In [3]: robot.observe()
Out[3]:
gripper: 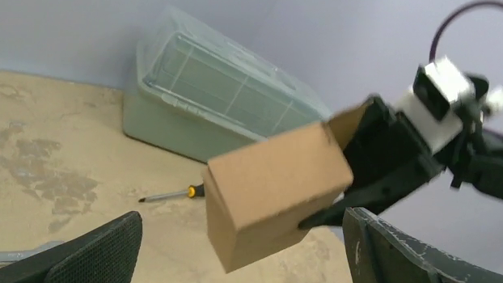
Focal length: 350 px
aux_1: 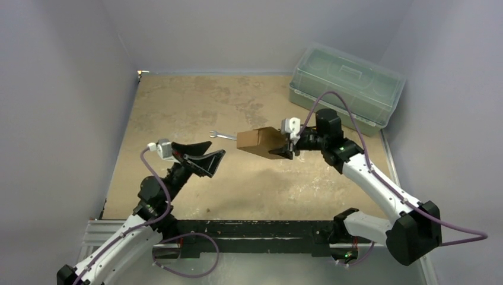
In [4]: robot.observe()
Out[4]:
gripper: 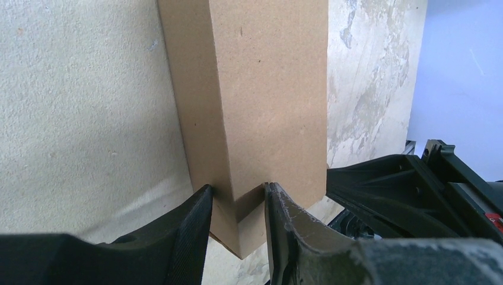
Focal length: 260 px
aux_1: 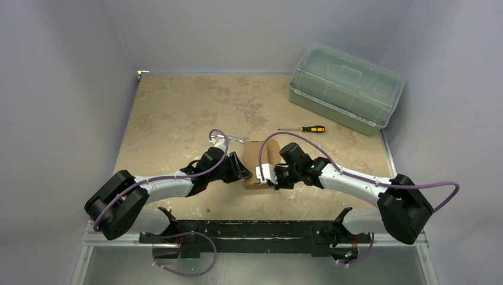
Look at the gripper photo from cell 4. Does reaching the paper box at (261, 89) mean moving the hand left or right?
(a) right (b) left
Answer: (a)
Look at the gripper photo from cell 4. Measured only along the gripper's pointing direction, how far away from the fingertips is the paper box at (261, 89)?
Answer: 0.027 m.
